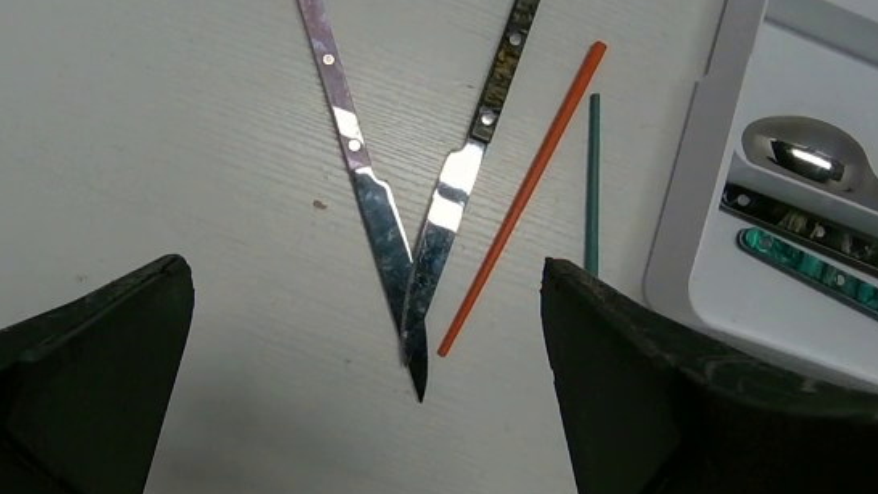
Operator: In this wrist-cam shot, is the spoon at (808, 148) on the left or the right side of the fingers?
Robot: right
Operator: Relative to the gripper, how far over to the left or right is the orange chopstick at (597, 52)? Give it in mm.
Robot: 119 millimeters to the right
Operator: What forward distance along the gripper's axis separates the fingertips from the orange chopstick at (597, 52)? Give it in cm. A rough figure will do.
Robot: ~20 centimeters
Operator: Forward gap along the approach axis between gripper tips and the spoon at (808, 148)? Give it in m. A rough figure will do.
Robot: ~0.16 meters
